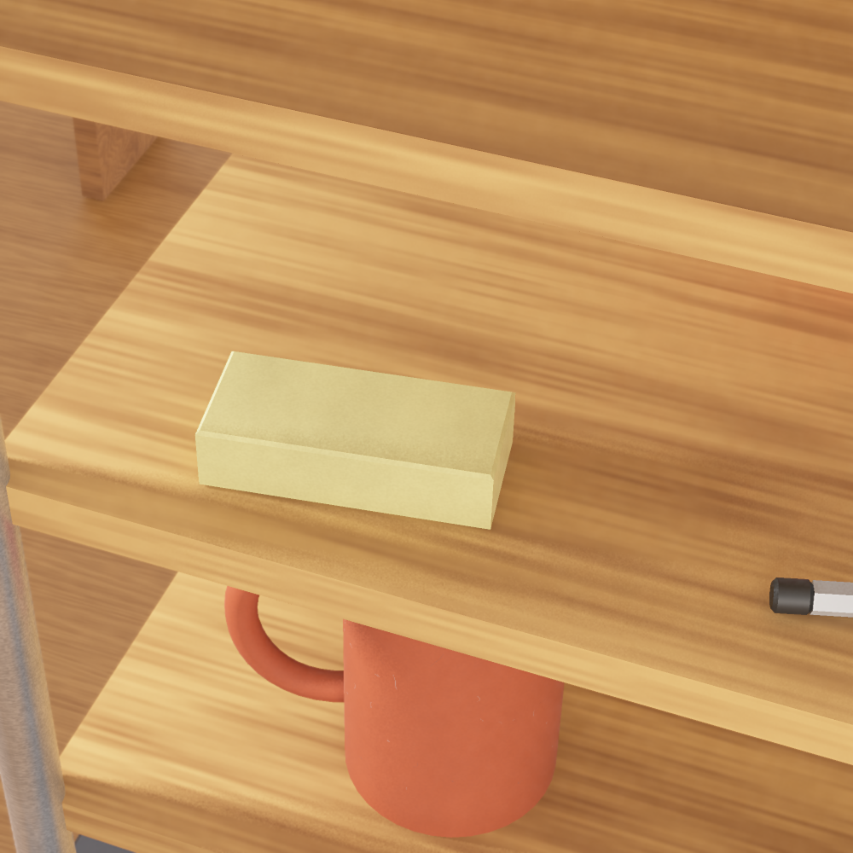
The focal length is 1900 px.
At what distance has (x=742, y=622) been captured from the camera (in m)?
0.455

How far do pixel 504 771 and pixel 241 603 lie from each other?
0.298ft

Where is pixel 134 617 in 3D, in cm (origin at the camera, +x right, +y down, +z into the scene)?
(-29.7, 19.4, 192.7)

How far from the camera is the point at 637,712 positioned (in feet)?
1.978

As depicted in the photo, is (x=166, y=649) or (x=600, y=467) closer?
(x=600, y=467)

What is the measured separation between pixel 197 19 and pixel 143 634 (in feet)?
0.898

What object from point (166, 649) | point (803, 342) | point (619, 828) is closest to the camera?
point (803, 342)

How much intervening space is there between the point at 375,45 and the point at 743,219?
0.090 meters

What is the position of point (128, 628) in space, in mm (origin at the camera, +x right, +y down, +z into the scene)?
(-301, 204, 1917)

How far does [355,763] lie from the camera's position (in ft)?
1.873

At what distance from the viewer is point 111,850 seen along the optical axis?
28.90 inches

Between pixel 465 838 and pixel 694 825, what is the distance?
2.73 inches

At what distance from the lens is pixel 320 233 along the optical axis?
56.8 centimetres

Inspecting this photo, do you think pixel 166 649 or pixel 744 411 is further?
pixel 166 649

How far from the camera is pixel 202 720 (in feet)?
1.959

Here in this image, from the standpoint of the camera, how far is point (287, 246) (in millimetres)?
563

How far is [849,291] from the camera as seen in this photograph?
0.358 metres
